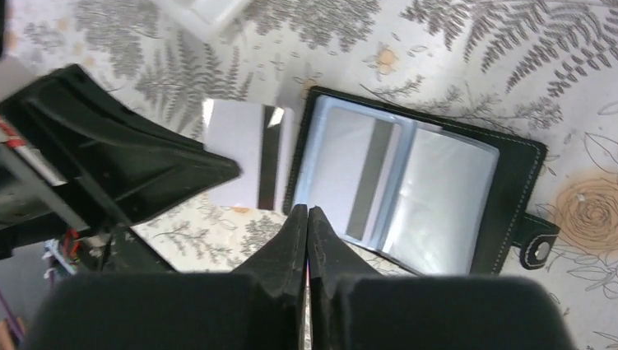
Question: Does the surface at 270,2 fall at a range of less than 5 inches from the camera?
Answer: No

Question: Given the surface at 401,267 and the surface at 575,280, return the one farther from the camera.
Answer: surface at 401,267

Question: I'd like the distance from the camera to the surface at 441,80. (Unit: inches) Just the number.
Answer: 9

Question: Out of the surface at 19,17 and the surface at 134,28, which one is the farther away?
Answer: surface at 19,17

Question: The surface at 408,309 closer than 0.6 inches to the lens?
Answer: No

